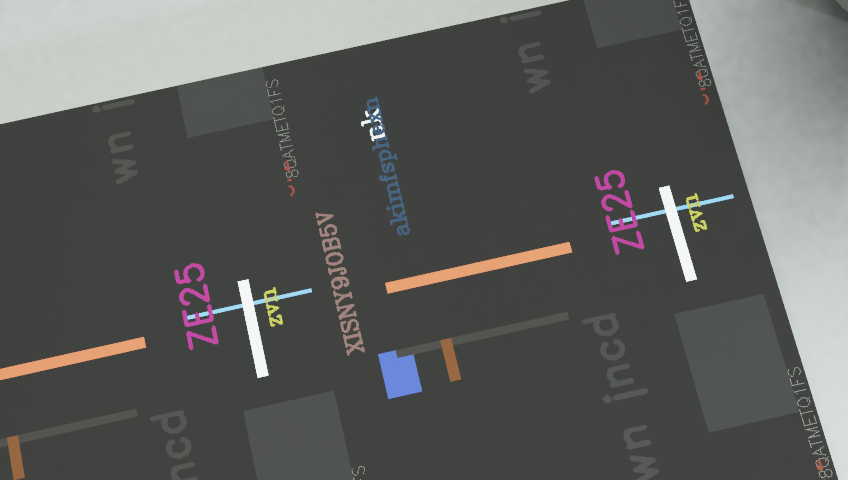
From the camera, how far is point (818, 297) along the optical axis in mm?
524

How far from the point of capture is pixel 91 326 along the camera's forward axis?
502 mm

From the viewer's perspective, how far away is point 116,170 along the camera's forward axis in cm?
51.7

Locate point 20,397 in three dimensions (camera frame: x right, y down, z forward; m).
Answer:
(-0.084, 0.033, 0.496)

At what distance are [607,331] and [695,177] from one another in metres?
0.040

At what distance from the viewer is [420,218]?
50.9 cm

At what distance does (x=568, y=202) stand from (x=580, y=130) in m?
0.017

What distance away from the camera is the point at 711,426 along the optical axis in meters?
0.487

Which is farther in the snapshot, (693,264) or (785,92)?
(785,92)

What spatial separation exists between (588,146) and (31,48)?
0.137 metres

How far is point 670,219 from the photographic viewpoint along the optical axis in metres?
0.506

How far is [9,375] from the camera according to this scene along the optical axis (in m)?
0.498

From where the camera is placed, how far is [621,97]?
51.9 centimetres

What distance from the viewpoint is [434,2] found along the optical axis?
55.9 centimetres

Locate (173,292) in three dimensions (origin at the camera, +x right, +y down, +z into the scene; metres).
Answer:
(-0.053, 0.011, 0.505)

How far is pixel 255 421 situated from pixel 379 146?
0.221ft

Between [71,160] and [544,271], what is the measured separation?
0.105 m

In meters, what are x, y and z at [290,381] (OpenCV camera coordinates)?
(-0.028, 0.029, 0.495)

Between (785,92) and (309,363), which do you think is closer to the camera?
(309,363)

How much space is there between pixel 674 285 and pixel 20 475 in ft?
0.461
